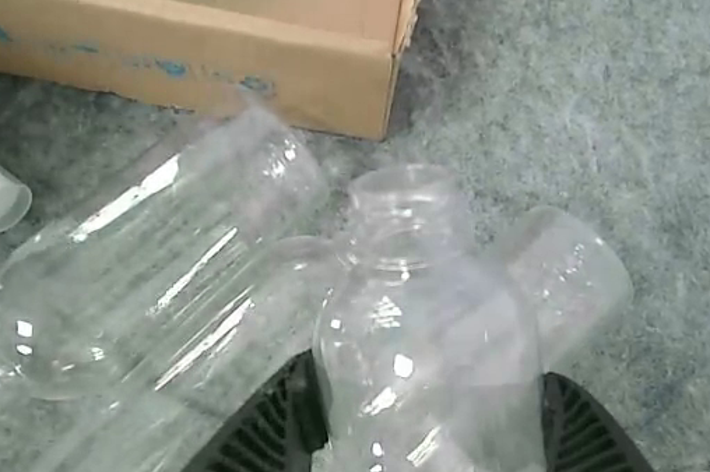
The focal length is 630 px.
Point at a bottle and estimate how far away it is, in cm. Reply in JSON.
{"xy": [426, 358], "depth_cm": 14.4}
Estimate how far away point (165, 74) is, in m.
0.19
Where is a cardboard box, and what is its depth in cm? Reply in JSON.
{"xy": [119, 38], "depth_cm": 17.0}
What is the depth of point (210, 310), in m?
0.20
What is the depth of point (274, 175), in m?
0.21
